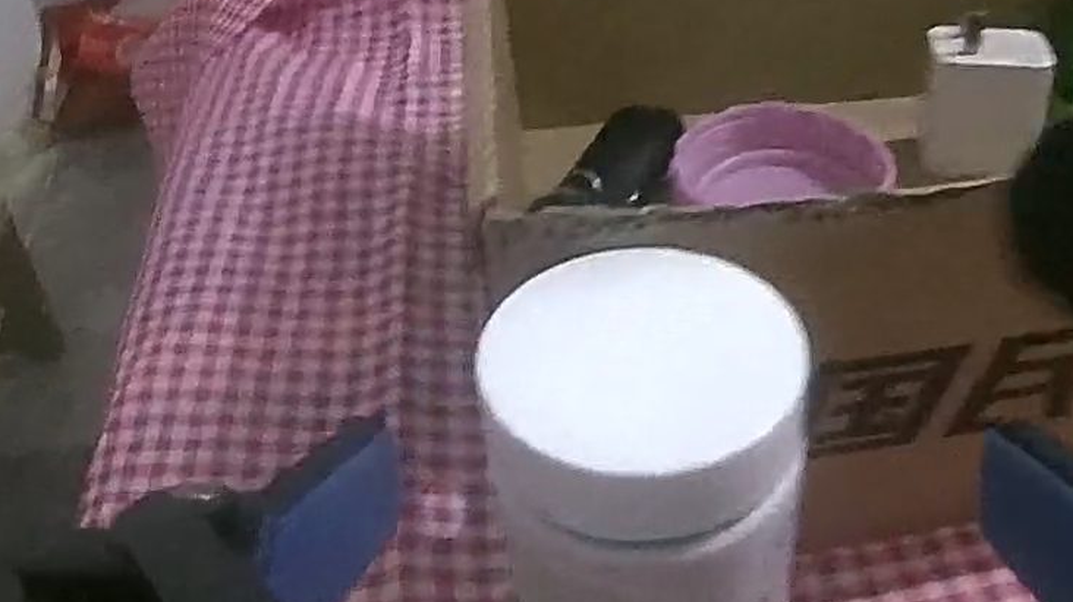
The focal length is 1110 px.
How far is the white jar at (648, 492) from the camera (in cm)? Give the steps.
Physical span ≈ 4.8 cm
Edge pixels: (494, 492), (799, 492)
Span in pixels = 799 - 494 = 305 px
Depth = focal length × physical span / span in pixels = 1110 × 4.8 / 305 = 17.5 cm
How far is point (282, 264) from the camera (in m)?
0.356
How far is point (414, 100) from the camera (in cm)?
44.1
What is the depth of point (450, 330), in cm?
33.2
